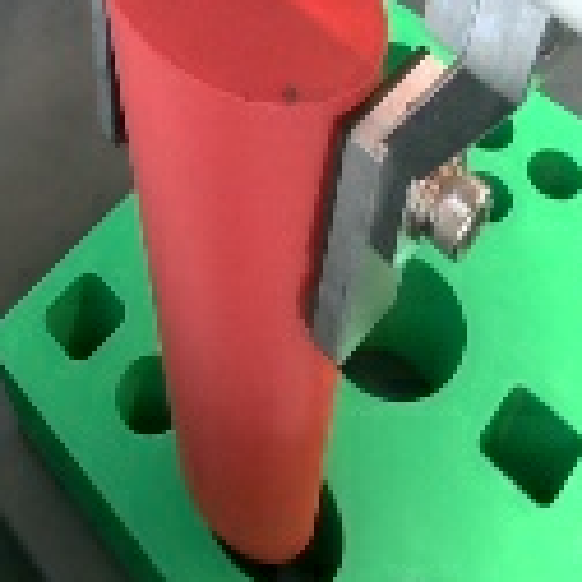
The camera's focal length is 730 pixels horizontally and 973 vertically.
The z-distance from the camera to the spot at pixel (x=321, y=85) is 11.8 cm.
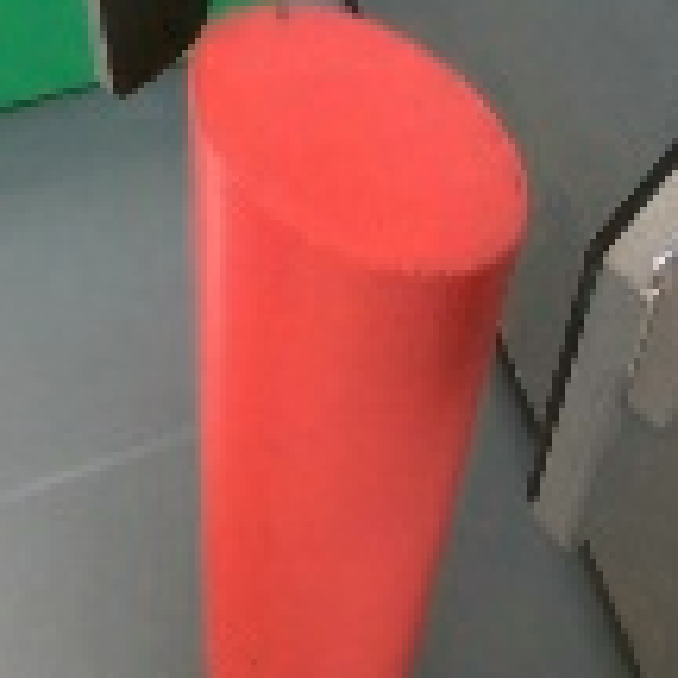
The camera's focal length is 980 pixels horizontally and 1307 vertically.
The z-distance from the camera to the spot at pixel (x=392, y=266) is 13.0 cm.
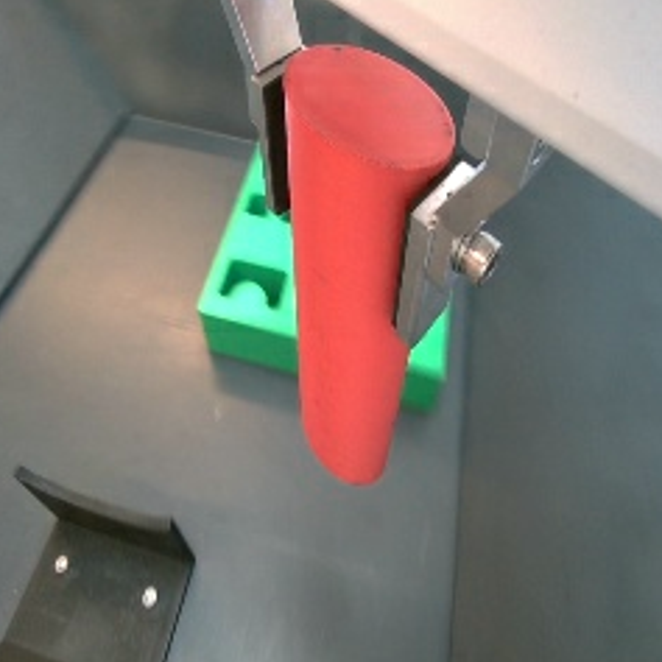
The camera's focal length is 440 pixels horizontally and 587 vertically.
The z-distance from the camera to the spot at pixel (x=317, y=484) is 38.9 cm.
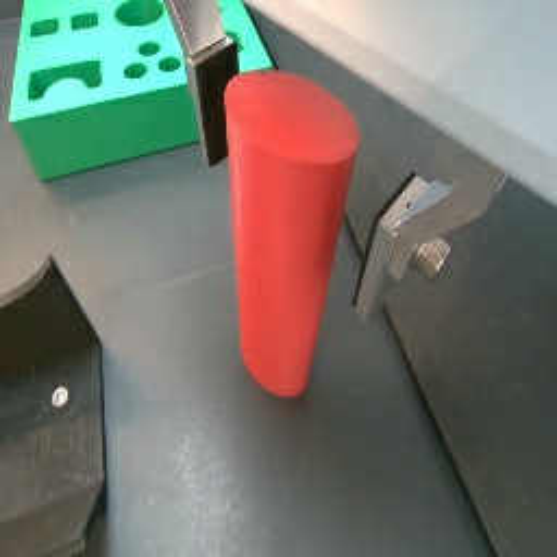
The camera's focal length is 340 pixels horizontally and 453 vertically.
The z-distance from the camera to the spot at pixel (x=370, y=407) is 23.1 cm.
